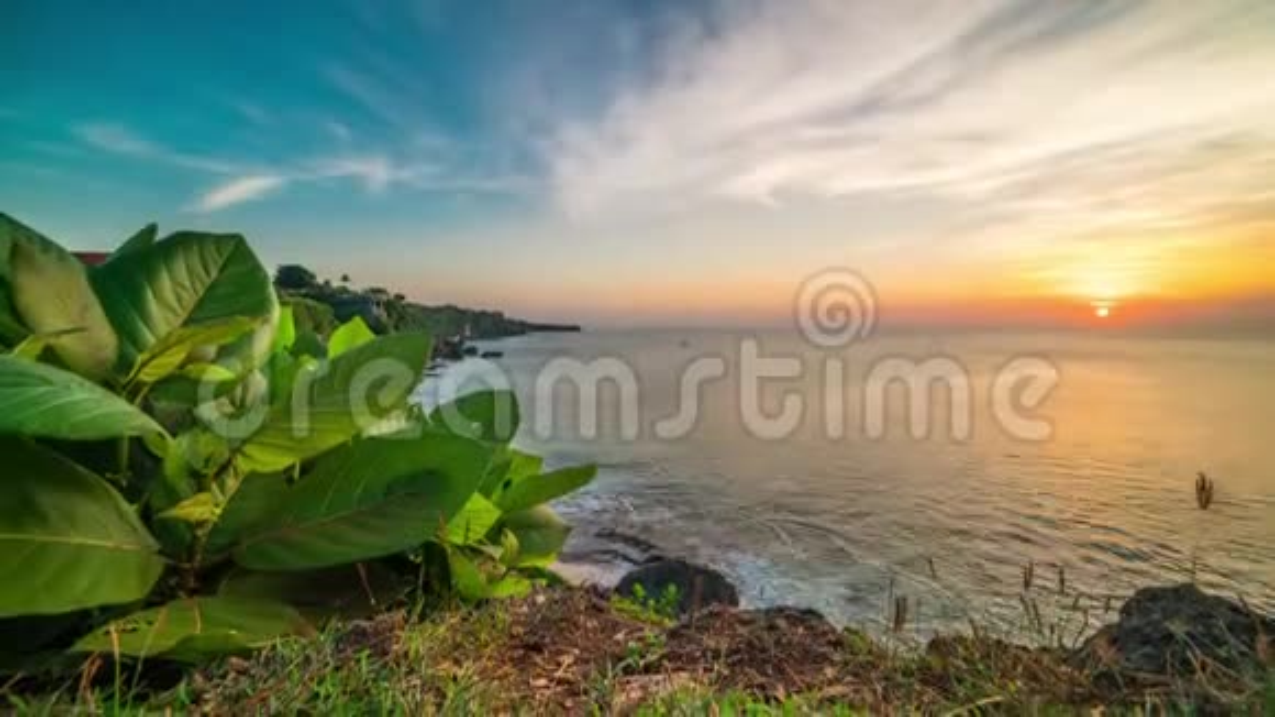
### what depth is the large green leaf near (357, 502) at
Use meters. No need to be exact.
It's roughly 0.56 m from the lens.

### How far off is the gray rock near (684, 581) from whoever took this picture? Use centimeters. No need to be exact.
Its depth is about 291 cm.

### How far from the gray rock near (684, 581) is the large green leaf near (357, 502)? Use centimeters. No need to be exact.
About 248 cm.

